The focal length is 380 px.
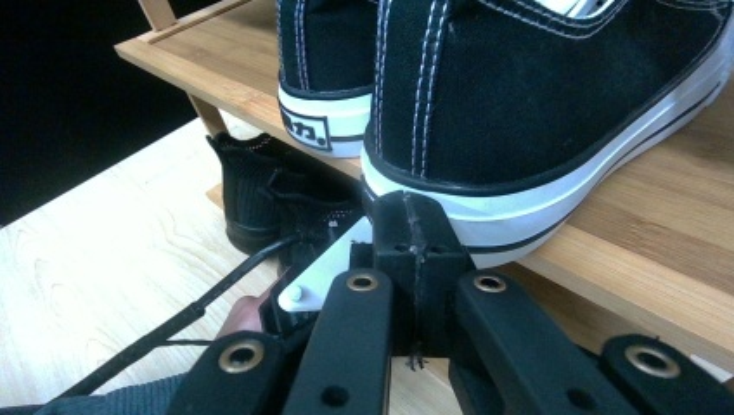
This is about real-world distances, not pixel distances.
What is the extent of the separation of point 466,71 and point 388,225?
41mm

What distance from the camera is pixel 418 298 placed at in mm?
83

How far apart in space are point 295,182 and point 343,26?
157 mm

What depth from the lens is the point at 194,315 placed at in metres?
0.228

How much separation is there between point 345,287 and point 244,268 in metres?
0.163

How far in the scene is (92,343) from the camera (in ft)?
1.121

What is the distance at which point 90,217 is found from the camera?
46.0 cm

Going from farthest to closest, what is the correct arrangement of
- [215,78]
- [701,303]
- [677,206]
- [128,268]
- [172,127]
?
[172,127] → [128,268] → [215,78] → [677,206] → [701,303]

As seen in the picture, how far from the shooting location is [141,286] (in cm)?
38.0

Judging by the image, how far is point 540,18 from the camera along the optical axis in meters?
0.104

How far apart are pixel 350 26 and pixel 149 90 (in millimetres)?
580

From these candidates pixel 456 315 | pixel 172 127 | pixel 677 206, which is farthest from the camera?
pixel 172 127

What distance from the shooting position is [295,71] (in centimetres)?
15.4

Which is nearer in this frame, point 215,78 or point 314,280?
point 314,280

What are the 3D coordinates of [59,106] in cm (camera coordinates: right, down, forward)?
(-44.3, -14.6, 53.9)

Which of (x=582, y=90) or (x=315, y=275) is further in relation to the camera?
(x=315, y=275)

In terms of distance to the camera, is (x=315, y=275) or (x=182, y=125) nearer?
(x=315, y=275)

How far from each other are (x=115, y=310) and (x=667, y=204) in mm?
434

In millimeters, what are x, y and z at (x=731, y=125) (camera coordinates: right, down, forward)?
(165, -37, 169)

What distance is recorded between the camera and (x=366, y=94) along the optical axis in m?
0.156

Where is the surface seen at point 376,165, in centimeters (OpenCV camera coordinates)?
(0.4, -1.5, 13.1)

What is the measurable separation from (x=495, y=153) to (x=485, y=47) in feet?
0.094

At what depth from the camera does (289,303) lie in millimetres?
162
